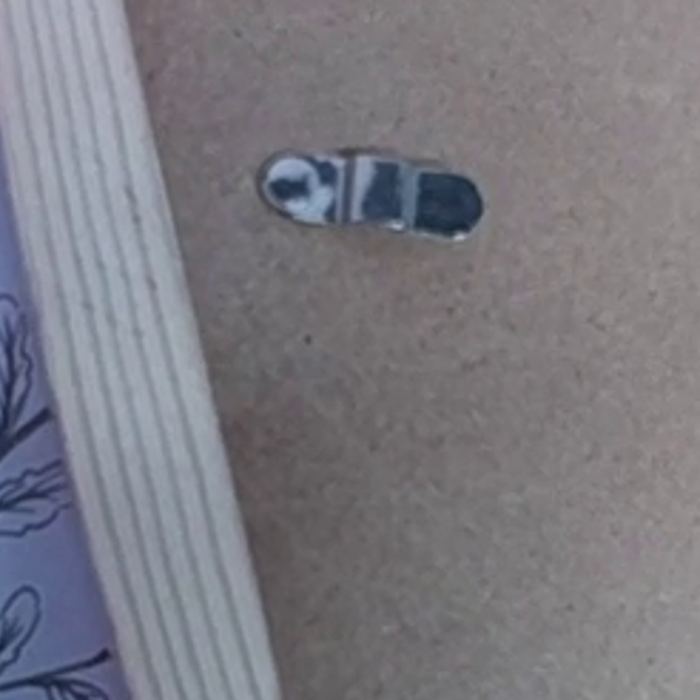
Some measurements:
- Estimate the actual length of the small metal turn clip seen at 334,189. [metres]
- 0.024 metres
